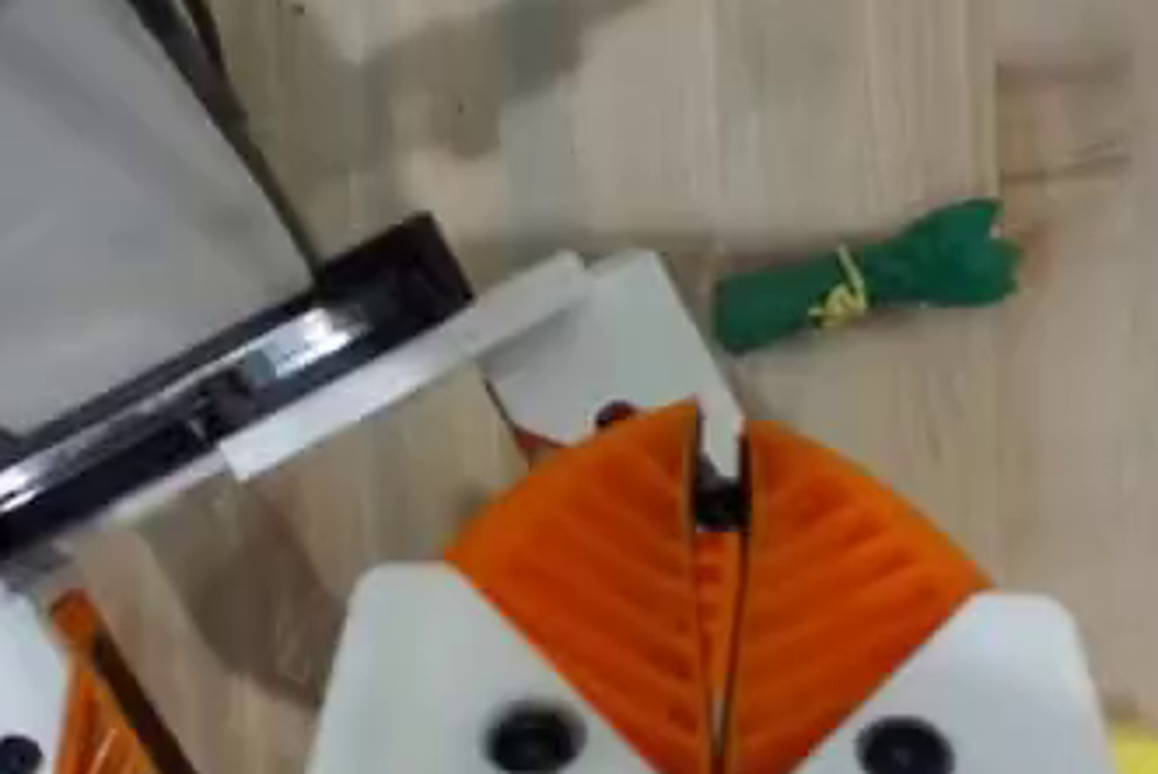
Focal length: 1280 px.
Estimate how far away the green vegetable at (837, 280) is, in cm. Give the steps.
Actual span ≈ 9.8 cm
Edge pixels: (713, 305), (1015, 245)
Apparent span = √((1015 - 713)² + (305 - 245)²) = 308 px
Distance from the camera = focal length × actual span / apparent span = 1280 × 9.8 / 308 = 40.7 cm
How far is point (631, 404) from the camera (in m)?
0.248
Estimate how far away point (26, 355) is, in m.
0.195
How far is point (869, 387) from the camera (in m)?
0.430
